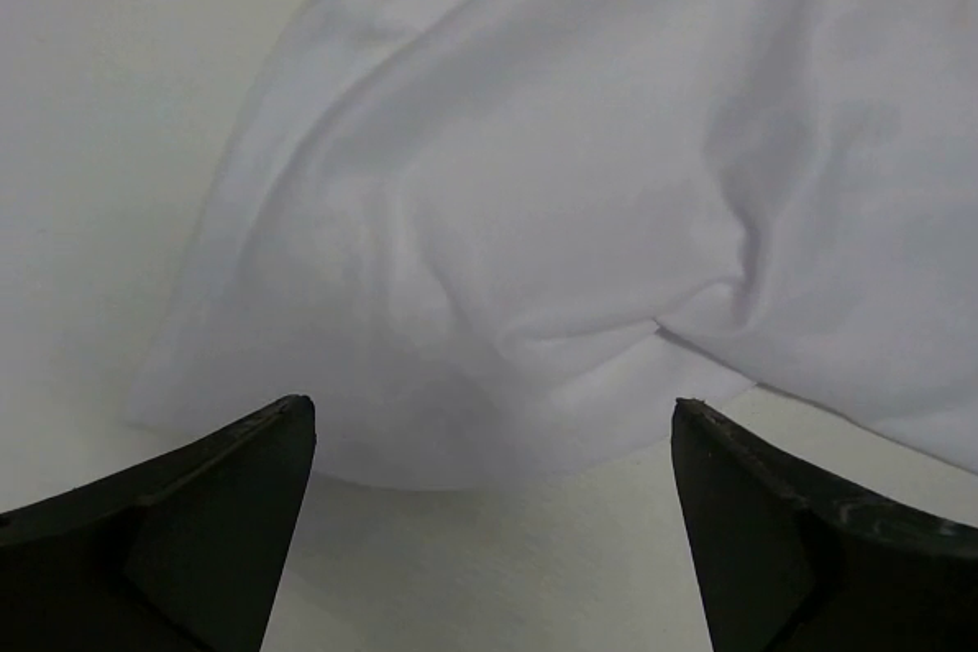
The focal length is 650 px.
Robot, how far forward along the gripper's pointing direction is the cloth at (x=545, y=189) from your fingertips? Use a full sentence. Along the gripper's pointing direction, the cloth at (x=545, y=189) lies ahead of the fingertips by 5.1 inches.
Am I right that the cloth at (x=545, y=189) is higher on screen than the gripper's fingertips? Yes.
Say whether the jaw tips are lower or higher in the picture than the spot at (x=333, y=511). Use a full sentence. In the picture, the jaw tips appear higher than the spot at (x=333, y=511).
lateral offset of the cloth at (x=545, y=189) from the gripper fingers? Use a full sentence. The lateral shift required before the jaws line up with the cloth at (x=545, y=189) is 0.7 inches to the right.
